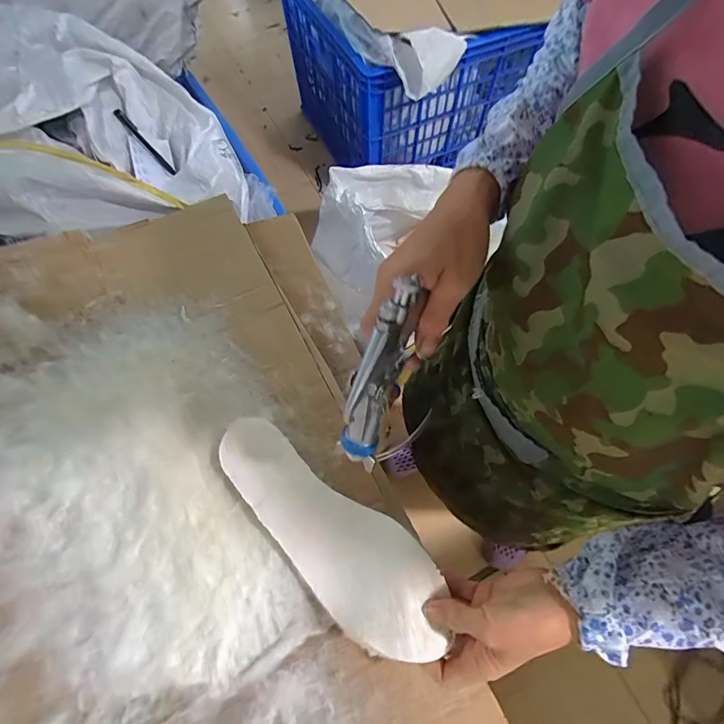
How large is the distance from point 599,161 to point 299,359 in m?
0.340

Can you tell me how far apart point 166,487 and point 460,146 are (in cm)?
145.8

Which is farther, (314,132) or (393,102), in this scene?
(314,132)

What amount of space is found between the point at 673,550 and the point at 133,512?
1.523ft

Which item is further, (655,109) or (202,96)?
(202,96)

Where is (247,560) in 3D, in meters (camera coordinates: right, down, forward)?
(-0.110, 0.190, 0.378)

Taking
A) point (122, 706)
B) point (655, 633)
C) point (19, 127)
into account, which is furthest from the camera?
point (19, 127)

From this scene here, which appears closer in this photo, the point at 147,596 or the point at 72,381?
the point at 147,596

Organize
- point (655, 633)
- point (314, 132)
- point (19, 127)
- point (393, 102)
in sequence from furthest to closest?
point (314, 132), point (393, 102), point (19, 127), point (655, 633)

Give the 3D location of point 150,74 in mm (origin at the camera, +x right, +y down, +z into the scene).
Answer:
(-349, -474, 654)

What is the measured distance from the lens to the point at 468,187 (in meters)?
0.277

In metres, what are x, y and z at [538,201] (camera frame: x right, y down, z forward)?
(0.102, -0.093, 0.230)

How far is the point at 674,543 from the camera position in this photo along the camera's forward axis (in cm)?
29.1

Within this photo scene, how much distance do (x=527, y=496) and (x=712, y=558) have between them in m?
0.195

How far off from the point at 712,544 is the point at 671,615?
0.061m

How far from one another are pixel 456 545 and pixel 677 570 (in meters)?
0.918

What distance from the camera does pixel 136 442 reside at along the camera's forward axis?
1.366 feet

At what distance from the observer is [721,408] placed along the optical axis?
0.173 metres

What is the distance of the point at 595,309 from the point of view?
0.657ft

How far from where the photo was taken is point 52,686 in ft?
1.088

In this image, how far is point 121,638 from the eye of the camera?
1.165 ft

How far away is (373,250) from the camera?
82.3 centimetres

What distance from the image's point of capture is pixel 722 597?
25.4 cm
